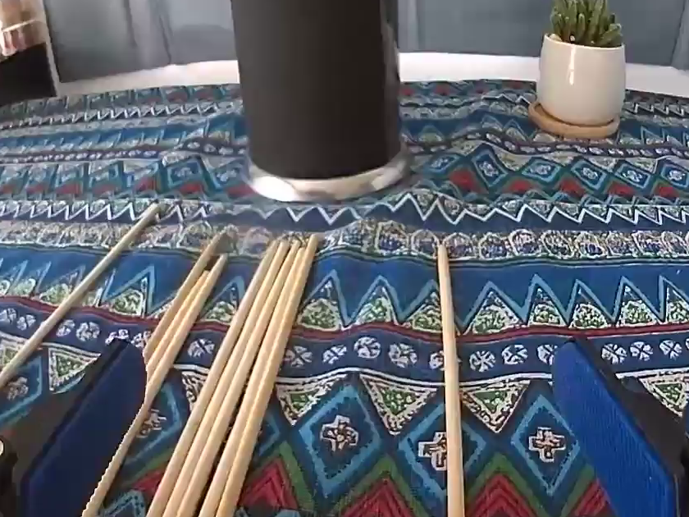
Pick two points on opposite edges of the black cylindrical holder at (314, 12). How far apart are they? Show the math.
Physical span ≈ 9.7 cm
Edges: (240, 68), (397, 57)
Span in the image = √((397 - 240)² + (68 - 57)²) = 157 px
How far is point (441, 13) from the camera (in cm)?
57.8
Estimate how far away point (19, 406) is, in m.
0.171
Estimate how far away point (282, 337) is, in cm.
20.4
